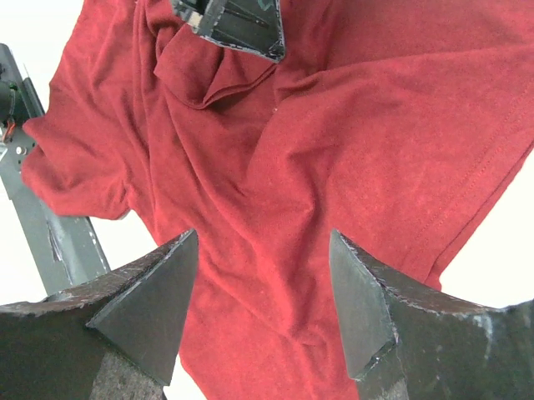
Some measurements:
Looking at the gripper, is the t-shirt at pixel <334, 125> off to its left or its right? Right, I think.
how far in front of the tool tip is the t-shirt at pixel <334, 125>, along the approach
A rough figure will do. 13 cm in the pointing direction.
